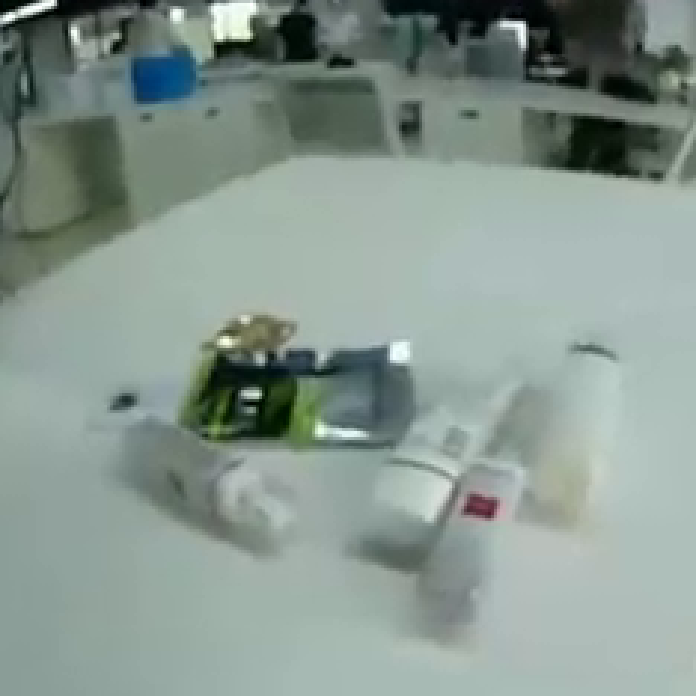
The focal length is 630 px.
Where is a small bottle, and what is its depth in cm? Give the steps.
Pixel: (209, 480)
Edge pixels: (191, 513), (229, 449)
Apparent size = √((229 − 191)² + (513 − 449)²) = 74 px
Real size ≈ 4.1 cm
Distance from the camera = focal length × real size ÷ apparent size = 630 × 4.1 ÷ 74 = 34.9 cm
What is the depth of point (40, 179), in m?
3.353
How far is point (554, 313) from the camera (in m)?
0.533
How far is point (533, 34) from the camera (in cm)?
390.6
